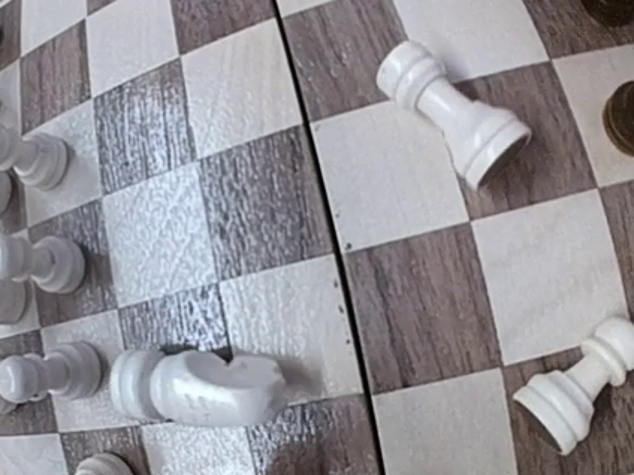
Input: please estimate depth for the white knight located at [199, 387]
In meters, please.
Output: 0.095 meters
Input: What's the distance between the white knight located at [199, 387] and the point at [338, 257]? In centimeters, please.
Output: 4.0 centimeters
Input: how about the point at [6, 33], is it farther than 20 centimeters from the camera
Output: no
